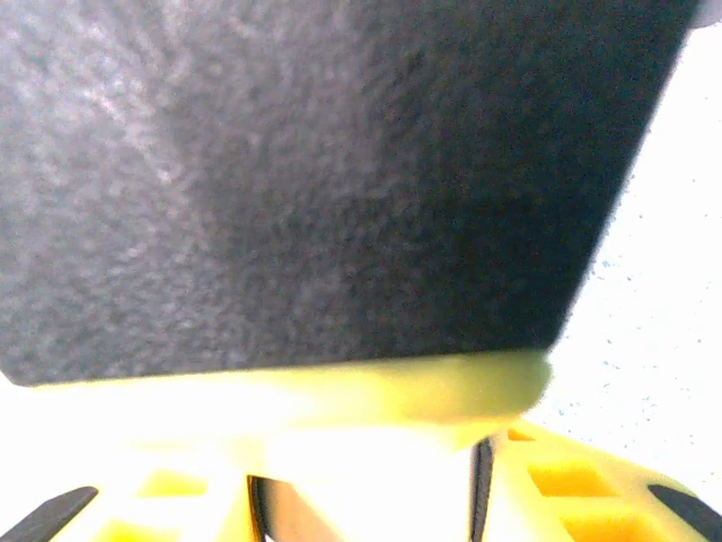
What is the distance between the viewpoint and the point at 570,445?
74 millimetres

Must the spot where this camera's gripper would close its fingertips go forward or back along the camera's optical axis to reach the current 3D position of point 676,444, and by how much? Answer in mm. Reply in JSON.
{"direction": "forward", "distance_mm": 124}

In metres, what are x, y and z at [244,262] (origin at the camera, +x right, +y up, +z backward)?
(-0.012, 0.001, -0.044)

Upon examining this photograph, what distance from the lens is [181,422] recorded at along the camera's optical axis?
0.160ft

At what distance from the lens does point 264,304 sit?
4.6 centimetres

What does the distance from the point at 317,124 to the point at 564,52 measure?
0.022 metres

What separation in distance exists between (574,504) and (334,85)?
59 mm

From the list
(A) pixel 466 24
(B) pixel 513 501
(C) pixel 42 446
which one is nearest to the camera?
(A) pixel 466 24

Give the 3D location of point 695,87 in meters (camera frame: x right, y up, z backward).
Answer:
(0.215, 0.121, -0.282)

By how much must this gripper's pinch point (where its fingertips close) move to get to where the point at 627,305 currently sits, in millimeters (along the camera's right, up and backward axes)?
(141, 19, -143)

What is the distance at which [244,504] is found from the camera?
0.074 metres

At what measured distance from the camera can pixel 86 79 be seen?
0.037m

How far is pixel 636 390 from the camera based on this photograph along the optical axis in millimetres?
223

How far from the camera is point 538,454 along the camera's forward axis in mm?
71

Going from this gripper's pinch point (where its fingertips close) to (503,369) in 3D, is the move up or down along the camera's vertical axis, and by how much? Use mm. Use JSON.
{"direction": "up", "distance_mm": 24}

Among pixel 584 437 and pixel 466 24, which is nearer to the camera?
pixel 466 24

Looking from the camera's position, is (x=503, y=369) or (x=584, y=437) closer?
(x=503, y=369)

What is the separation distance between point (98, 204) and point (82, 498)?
0.043 m

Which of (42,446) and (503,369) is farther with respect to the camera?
(42,446)

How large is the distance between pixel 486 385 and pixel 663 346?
0.763 feet

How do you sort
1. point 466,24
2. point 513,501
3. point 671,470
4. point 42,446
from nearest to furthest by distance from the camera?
point 466,24, point 513,501, point 42,446, point 671,470

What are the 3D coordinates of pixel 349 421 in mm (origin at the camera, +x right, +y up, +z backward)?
(-2, -17, -50)

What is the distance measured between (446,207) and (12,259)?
0.041 meters

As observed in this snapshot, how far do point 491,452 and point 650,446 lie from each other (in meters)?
0.193

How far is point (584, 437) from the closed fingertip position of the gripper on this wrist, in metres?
0.168

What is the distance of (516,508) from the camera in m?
0.066

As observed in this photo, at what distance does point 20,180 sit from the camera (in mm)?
39
